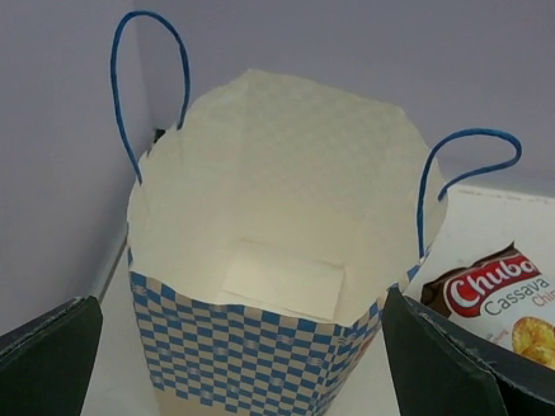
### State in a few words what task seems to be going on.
Possibly packing a snack into a bag

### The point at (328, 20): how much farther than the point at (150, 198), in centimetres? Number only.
29.0

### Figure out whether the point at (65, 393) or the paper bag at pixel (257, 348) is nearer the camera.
point at (65, 393)

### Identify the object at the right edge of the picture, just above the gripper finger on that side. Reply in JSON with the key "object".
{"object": "bag of Chuba cassava chips"}

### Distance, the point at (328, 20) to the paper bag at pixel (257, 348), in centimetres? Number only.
50.2

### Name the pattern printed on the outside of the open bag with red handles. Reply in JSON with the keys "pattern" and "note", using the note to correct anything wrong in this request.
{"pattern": "blue and cream checkered", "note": "The open bag's handles are blue, not red."}

